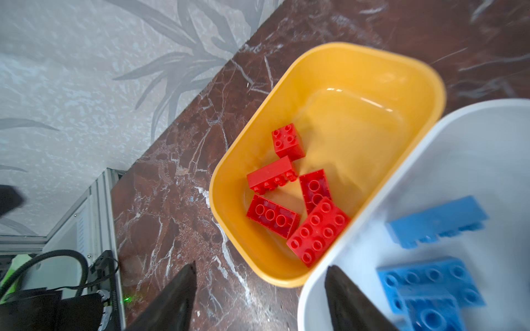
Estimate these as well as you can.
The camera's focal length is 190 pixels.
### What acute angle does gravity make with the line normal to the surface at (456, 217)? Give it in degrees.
4

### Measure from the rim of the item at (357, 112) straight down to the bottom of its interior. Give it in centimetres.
6.3

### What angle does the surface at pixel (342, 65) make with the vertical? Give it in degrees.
7

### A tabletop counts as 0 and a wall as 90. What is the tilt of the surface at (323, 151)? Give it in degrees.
1

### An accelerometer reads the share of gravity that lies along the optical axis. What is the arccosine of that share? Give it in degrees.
31

